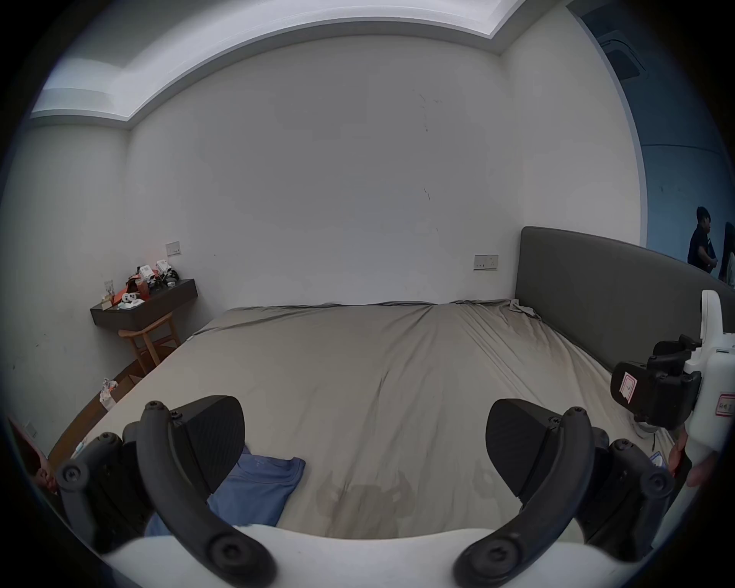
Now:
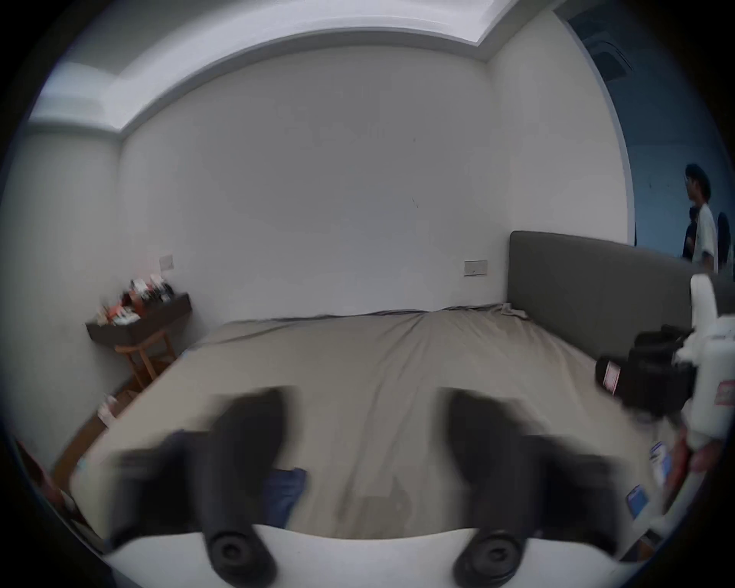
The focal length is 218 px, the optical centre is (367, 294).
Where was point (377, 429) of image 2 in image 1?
[380, 422]
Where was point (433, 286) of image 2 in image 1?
[441, 279]
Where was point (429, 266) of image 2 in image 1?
[438, 258]
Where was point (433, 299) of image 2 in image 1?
[441, 292]
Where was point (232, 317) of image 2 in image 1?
[237, 303]
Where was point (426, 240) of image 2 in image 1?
[436, 232]
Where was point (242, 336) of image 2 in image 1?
[247, 323]
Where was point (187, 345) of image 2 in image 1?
[191, 331]
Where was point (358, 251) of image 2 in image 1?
[366, 240]
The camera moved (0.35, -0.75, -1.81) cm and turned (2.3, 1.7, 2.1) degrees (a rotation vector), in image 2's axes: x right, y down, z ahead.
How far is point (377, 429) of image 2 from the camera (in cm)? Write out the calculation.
Same point in image 1: (380, 422)
Lens distortion: too large to triangulate
Depth by eye: about 51.7 cm
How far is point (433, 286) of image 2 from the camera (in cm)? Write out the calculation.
Same point in image 1: (441, 279)
Lens distortion: small
Corrected for the turn = (441, 279) rotated by (-2.3, -1.7, -2.1) degrees = (433, 285)
Disparity in y = 285 - 286 = -1 px, too small to triangulate
Depth by eye: about 129.1 cm
